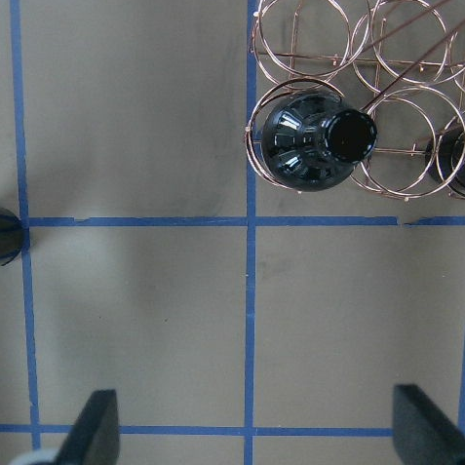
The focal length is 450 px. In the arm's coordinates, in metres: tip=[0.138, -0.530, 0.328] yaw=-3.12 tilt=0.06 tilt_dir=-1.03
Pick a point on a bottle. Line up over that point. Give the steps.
Bottle: at (317, 137)
Spot straight below the gripper: (239, 265)
Offset right in the image ≈ 0.040 m
Offset up in the image ≈ 0.100 m
Image right, in the arm's axes = (cos(yaw), sin(yaw)) = (cos(-3.12), sin(-3.12)) = (-1.000, -0.022)
Image up, in the arm's axes = (-sin(yaw), cos(yaw)) = (0.022, -1.000)
Move = offset right * image right + offset up * image up = 0.040 * (-1.000, -0.022) + 0.100 * (0.022, -1.000) = (-0.038, -0.101) m
Target = tip + move = (0.138, -0.530) + (-0.038, -0.101) = (0.100, -0.631) m
Distance to move = sqrt((-0.038)^2 + (-0.101)^2) = 0.108 m
Lined up already (within 0.02 m)? 0.108 >= 0.02, so no
